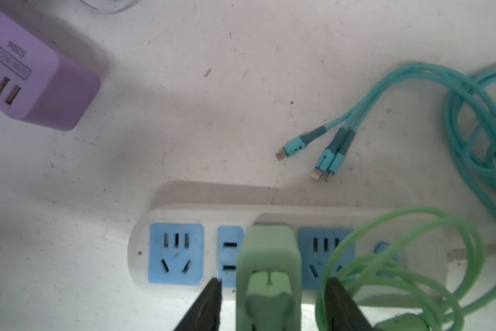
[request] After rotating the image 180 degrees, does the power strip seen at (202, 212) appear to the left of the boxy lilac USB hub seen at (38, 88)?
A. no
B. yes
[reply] B. yes
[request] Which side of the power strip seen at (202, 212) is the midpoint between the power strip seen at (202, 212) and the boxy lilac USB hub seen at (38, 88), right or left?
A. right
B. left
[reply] B. left
